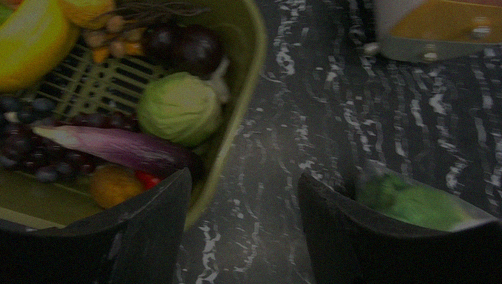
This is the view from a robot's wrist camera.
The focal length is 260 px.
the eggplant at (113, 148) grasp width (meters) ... 0.036
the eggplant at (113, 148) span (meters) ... 0.144
